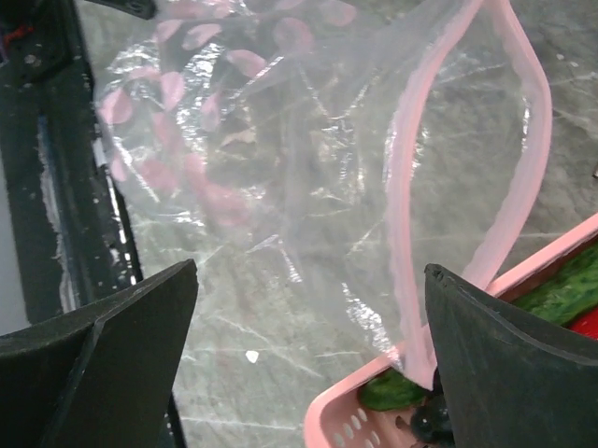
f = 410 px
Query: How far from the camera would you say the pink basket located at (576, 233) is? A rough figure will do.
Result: Around 17 cm.
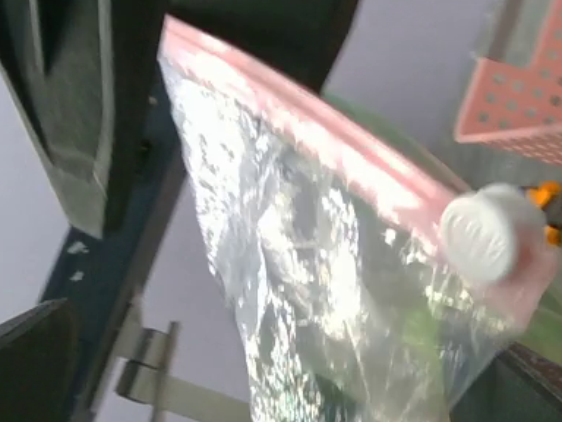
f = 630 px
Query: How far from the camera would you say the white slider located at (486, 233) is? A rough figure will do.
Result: Around 10 cm.
